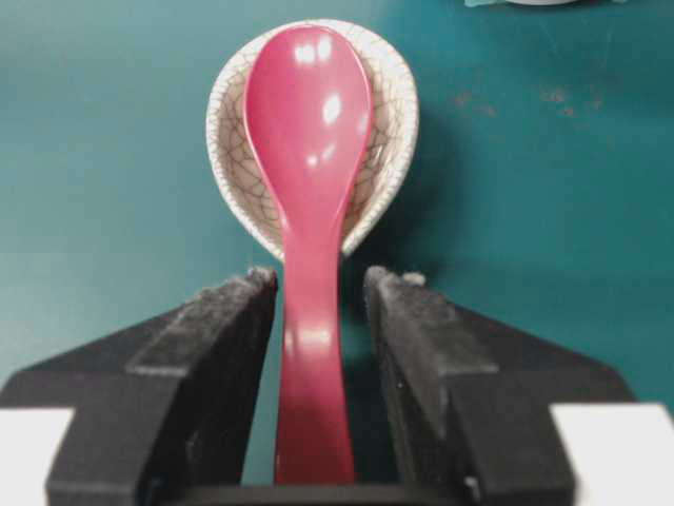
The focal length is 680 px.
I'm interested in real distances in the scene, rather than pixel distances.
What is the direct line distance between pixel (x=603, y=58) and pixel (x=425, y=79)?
6.4 centimetres.
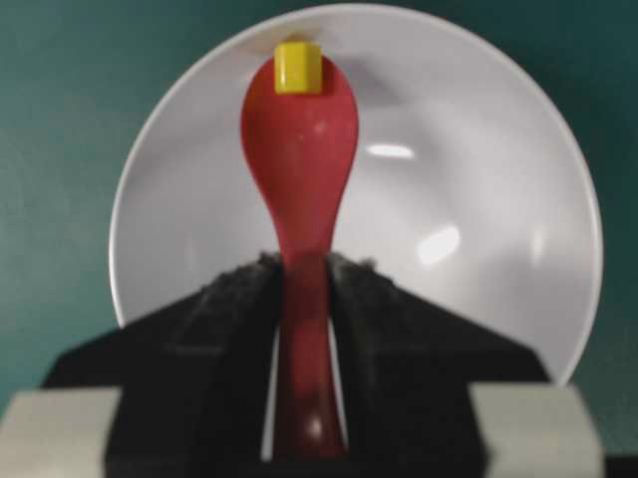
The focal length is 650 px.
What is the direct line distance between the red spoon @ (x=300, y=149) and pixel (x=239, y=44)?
7.2 centimetres.
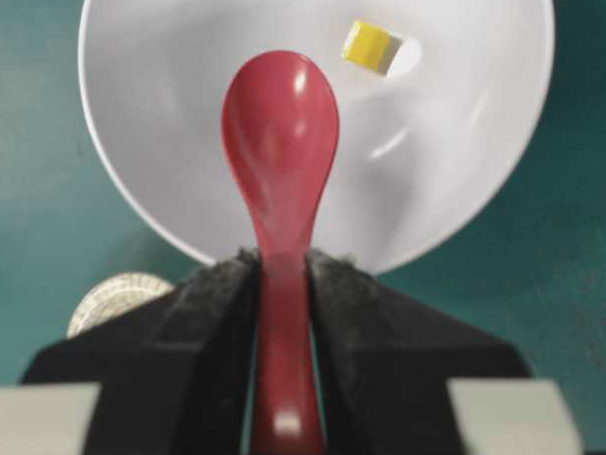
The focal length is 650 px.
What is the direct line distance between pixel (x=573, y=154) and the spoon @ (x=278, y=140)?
14.6 centimetres.
